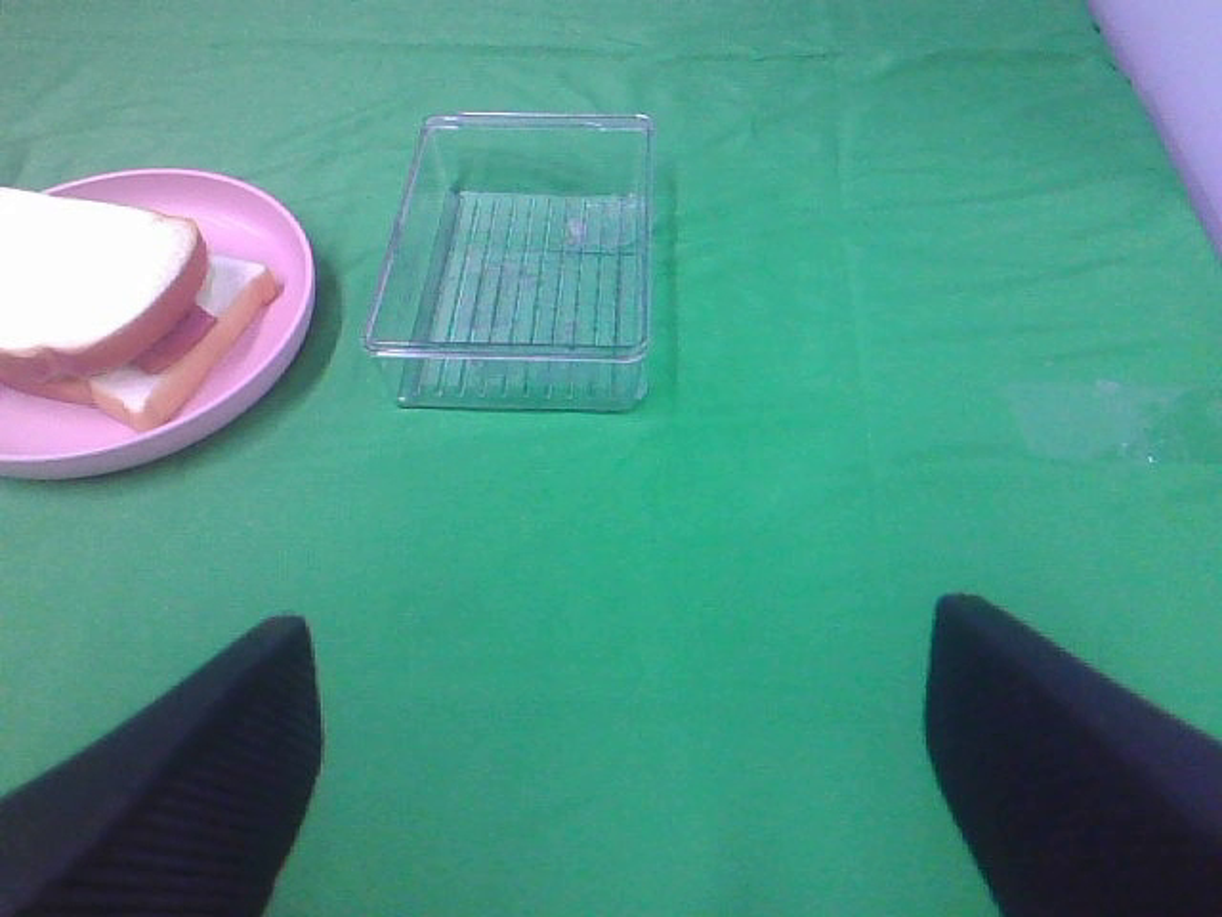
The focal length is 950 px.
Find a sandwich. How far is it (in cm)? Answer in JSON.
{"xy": [121, 310], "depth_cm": 43.6}
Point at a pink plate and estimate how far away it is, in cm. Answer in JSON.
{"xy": [48, 438], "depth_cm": 44.9}
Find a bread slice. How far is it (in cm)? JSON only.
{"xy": [100, 277], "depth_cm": 45.1}
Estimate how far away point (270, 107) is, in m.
0.638
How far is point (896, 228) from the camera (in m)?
0.552
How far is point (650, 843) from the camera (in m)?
0.336
